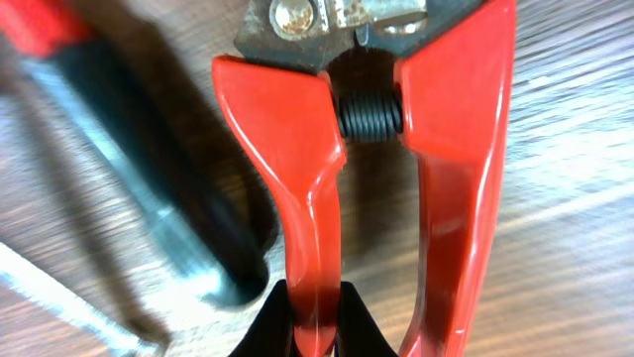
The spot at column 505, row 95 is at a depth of 6 cm.
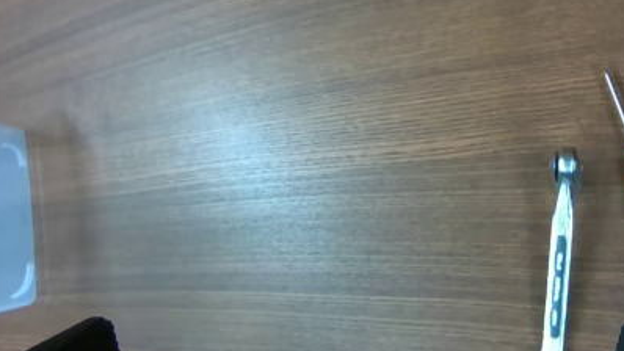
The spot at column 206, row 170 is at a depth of 39 cm.
